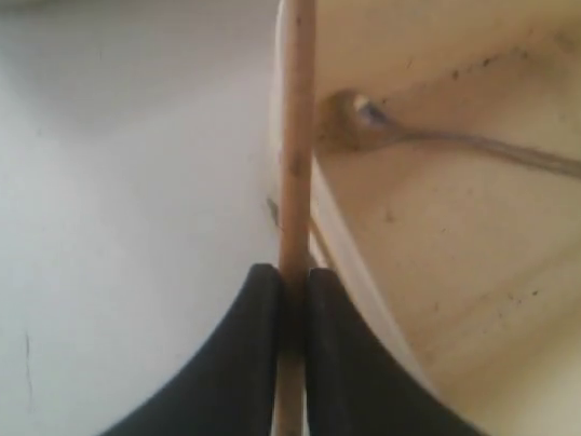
Question: How far away does the point at (171, 33) sit from the point where this was shot, in centimeters? Roughly is fine. Don't use digits.
Answer: thirty-one centimetres

Question: The point at (351, 338) and the point at (238, 118): which is further from the camera?
Answer: the point at (238, 118)

Question: What's the distance to the point at (480, 350) from the camera position, in centimeters? Roughly is fine. Don't use digits.
Answer: twenty-nine centimetres

Question: Not the pixel distance, the real one: how far is the point at (351, 338) from the point at (260, 230), in centimeters? Roughly is fine. Don't use digits.
Answer: twenty centimetres

Question: I want to know how far the point at (260, 230) is from the camera. I need it in centimeters. Roughly is fine. Don't use digits.
Answer: twenty-nine centimetres

Question: Measure the straight-line distance from the point at (238, 118) to the point at (94, 205). I need it in centimeters. Roughly is fine. Don't use digits.
Answer: nine centimetres

Question: Estimate the distance between the camera and the point at (224, 62). I need it in centimeters. Roughly is fine. Don't use digits.
Answer: thirty-one centimetres

Question: How far is the point at (224, 62) from the point at (171, 33), in centimeters? Roughly is fine. Don't use digits.
Answer: three centimetres

